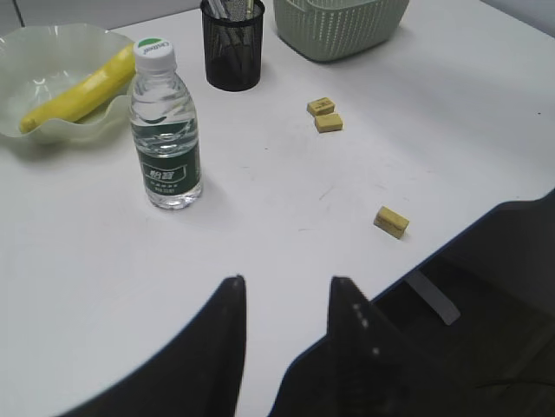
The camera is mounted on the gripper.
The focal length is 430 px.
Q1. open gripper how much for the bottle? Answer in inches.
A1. 2.2

